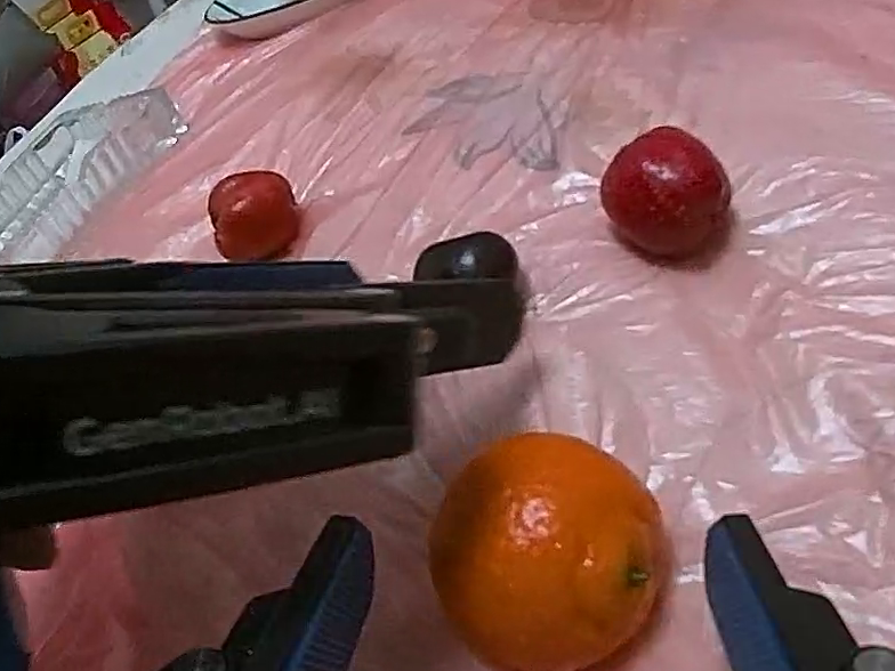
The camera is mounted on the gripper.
1. Is pulling the apple to the right in the photo a way to move it away from the plum?
Yes
2. If the apple is towed to the right on screen, is it being pulled toward the plum?
No
3. Suppose the orange at column 546, row 551 and the apple were aligned directly in front of the lens, one behind the other. Which would be hidden, the apple or the orange at column 546, row 551?
The apple
4. For an observer way out past the plum and the orange at column 546, row 551, facing the camera, which would be the background object, the orange at column 546, row 551 or the plum?
The orange
5. Rotate this image 180 degrees: would the orange at column 546, row 551 then appear higher than the apple?
Yes
